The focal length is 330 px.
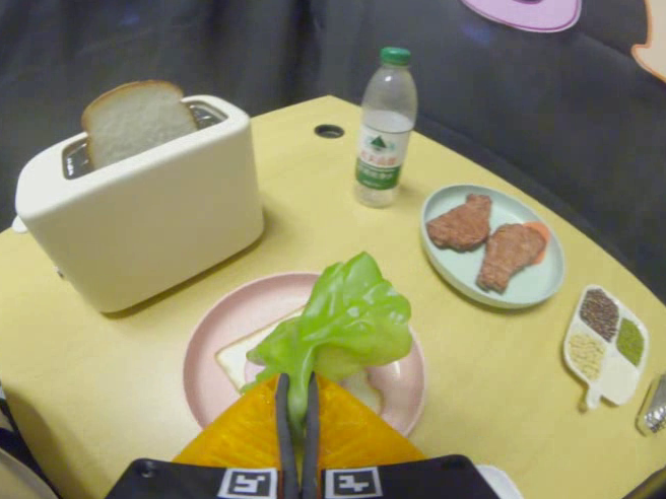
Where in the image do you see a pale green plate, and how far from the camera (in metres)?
(538,281), 0.354 metres

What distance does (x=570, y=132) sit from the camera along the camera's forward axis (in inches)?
17.84

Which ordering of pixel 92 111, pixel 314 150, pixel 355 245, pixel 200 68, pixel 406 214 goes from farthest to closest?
pixel 200 68
pixel 314 150
pixel 406 214
pixel 355 245
pixel 92 111

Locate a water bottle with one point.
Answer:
(385, 128)

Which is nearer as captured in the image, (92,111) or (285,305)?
(92,111)

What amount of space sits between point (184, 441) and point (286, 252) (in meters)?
0.26

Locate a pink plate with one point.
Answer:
(215,342)

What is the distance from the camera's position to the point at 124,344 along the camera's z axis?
0.919ft

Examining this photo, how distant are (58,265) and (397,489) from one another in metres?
0.30

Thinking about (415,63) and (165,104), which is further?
(415,63)

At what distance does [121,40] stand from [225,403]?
0.73 m

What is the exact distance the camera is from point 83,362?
25.7 centimetres

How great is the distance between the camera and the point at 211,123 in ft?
0.87

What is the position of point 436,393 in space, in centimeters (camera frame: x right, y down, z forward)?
(10.0, 15.4, 27.7)

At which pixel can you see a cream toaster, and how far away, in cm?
(142,205), 22.8 cm

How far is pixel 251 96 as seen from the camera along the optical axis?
2.387 feet

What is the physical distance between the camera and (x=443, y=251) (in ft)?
1.28

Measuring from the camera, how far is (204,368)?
25.6 cm

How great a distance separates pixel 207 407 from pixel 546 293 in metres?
0.38

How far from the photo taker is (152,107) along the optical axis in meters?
0.23

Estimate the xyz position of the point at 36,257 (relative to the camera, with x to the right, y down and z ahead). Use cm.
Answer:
(-41.7, 1.3, 33.1)
